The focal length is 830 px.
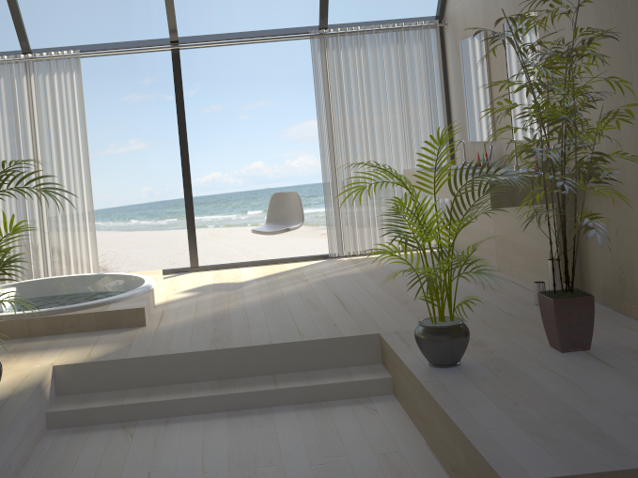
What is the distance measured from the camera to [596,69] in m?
4.76

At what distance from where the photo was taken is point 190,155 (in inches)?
694

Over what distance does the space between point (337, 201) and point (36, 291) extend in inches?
108

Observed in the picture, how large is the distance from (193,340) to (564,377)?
7.10 feet

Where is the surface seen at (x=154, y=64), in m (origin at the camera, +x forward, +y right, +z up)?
(17.25, -3.49, 3.70)

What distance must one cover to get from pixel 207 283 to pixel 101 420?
2631 mm

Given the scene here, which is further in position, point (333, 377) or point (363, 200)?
point (363, 200)

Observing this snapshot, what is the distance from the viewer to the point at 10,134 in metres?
7.18

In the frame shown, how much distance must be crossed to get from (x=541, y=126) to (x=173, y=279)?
4091 mm

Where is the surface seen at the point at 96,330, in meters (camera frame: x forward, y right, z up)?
(5.43, -1.45, -0.59)

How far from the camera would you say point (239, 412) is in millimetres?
4452

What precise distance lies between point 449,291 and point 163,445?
154 centimetres

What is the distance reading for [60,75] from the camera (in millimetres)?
7181

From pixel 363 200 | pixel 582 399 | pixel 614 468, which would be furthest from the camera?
pixel 363 200

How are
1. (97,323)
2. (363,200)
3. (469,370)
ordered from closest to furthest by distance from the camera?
(469,370), (97,323), (363,200)

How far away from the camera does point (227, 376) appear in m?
4.74

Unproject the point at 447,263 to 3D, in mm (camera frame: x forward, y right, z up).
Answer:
(3813, 573, -105)

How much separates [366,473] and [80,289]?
3.99m

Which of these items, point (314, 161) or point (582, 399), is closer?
point (582, 399)

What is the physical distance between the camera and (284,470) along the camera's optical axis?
3659 millimetres

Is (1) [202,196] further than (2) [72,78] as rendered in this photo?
Yes

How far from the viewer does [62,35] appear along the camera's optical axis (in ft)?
54.4

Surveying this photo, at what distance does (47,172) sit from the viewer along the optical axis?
7.28 metres
